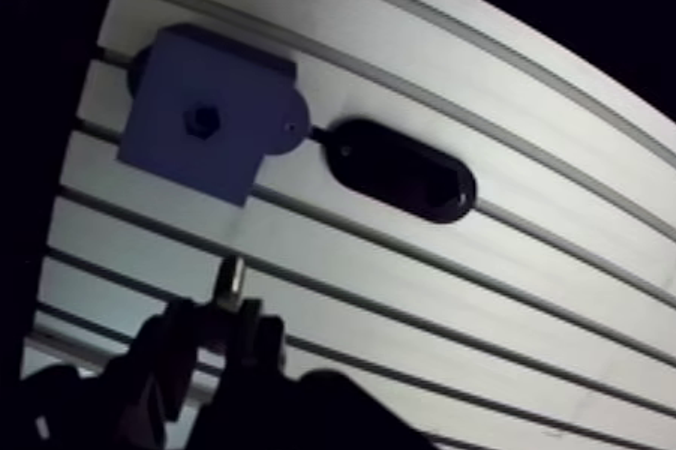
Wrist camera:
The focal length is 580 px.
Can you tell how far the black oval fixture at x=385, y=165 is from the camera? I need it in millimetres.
Depth: 355mm.
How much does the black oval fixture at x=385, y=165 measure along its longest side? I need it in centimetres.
Best guess, 11.2cm.
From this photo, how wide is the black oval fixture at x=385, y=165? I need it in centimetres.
Around 4.4cm across.
